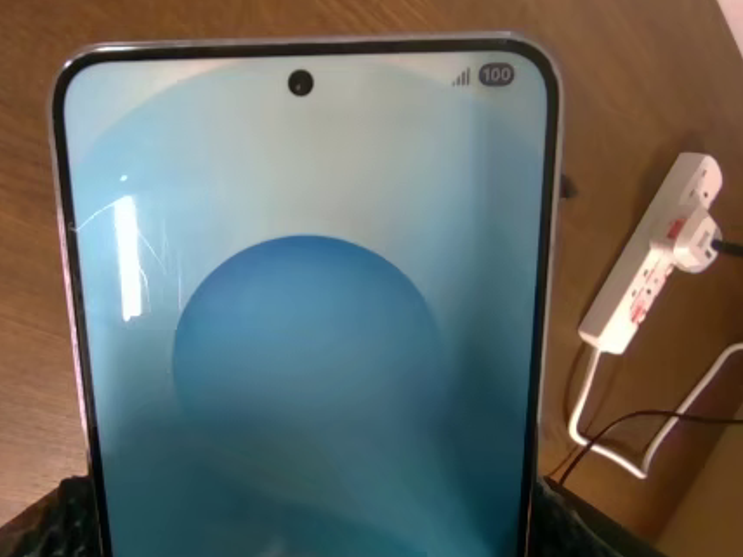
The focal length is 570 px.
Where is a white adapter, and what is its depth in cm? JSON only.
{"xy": [676, 231], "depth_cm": 50.3}
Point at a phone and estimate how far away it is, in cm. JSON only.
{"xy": [306, 179], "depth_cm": 7.9}
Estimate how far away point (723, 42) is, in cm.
51.9
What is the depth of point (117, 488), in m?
0.088
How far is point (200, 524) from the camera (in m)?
0.089
